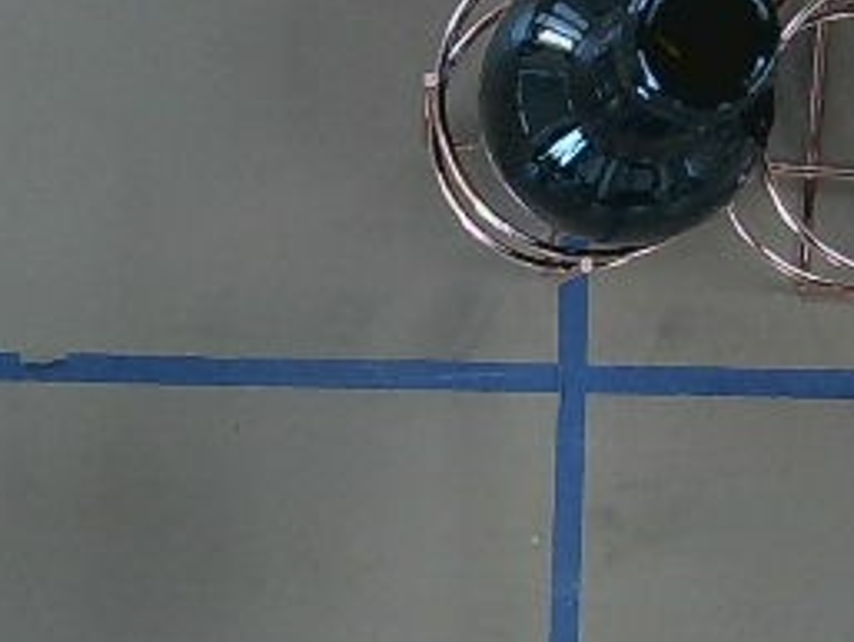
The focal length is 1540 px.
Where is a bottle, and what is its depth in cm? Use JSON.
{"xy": [633, 61], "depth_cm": 27.5}
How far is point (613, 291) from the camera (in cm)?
52.7
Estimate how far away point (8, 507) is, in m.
0.53
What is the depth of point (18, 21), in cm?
52.7
